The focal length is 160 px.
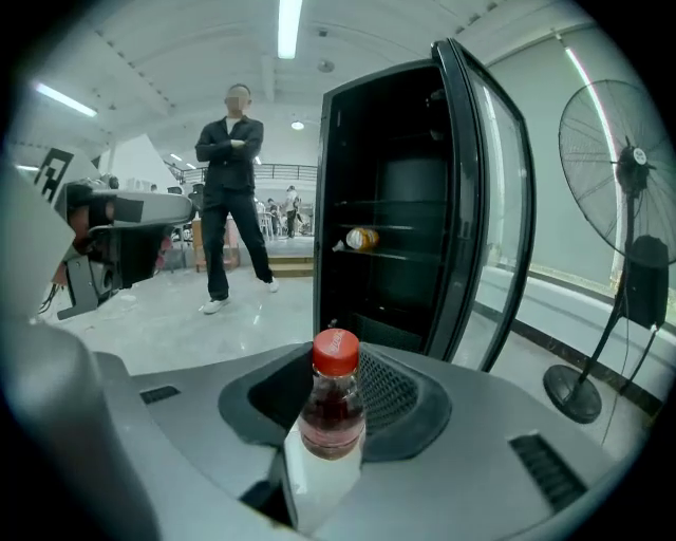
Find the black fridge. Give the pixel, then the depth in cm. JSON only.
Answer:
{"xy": [391, 243], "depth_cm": 61.0}

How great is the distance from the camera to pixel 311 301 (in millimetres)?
1290

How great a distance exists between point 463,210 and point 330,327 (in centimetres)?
49.5

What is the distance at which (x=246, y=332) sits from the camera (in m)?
0.816

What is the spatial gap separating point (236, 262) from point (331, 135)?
96.68 inches

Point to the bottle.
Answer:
(333, 393)

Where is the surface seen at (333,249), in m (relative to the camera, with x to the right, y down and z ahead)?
(-0.010, -0.050, 0.468)

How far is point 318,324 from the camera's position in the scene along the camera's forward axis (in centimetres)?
49.9

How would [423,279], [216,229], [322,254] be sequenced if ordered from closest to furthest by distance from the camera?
[322,254]
[423,279]
[216,229]

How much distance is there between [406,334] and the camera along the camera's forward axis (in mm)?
479

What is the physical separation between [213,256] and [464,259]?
1.402 m

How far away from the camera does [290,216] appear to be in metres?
4.598

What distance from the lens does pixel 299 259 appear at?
2235 millimetres

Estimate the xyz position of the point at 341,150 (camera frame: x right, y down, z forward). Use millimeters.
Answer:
(15, -352, 420)

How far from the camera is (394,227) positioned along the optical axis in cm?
56.7

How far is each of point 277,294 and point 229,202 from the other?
33.95 inches

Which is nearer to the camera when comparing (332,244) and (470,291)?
(470,291)

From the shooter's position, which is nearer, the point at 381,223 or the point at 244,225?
the point at 381,223

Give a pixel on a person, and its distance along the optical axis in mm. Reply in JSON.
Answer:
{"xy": [236, 201], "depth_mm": 1002}

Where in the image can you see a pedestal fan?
(623,211)

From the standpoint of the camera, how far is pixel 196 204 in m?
2.179
